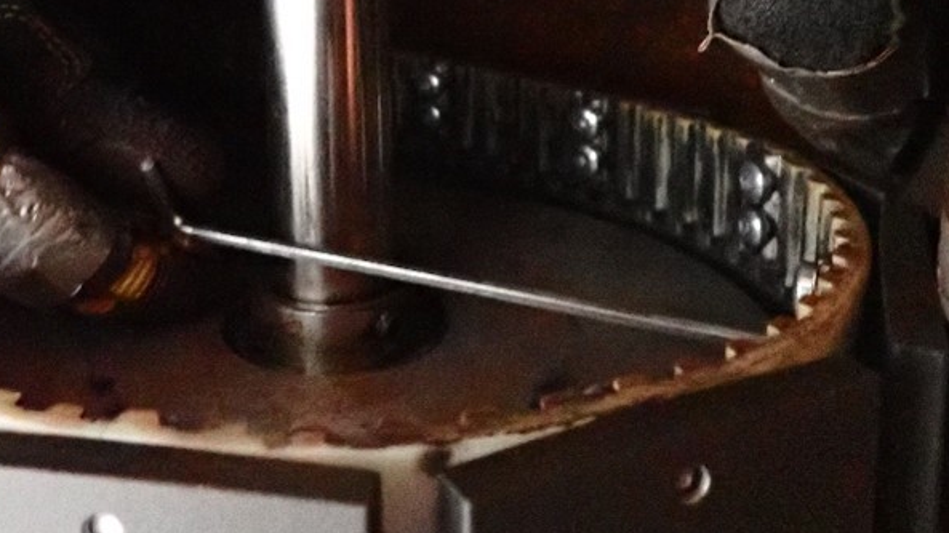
> I need to know: is the vertical steel shaft at x=324, y=48 over 0.76 metres from the camera? Yes or no?
No.
> Estimate the real-world distance between the vertical steel shaft at x=324, y=48 and the metal probe tool at x=428, y=274. Use meters. Reply in plain English.
That's roughly 0.056 metres.
> Using depth, how far is point x=316, y=389 from point x=181, y=309? Use meters. Reply in plain English.
Just about 0.049 metres.
> Find the depth of point x=578, y=149. Use meters. Reply in plain English.
Point x=578, y=149 sits about 0.579 metres away.
> Is the metal probe tool at x=428, y=274 nearer than 0.94 metres to the camera or not? Yes or no?
Yes.
> Between point x=578, y=149 and point x=367, y=160, how far is it? Use meters. Reply in plain English.
About 0.122 metres.
> Say the depth of point x=367, y=160. Use meters. Reply in plain English.
Point x=367, y=160 sits about 0.474 metres away.
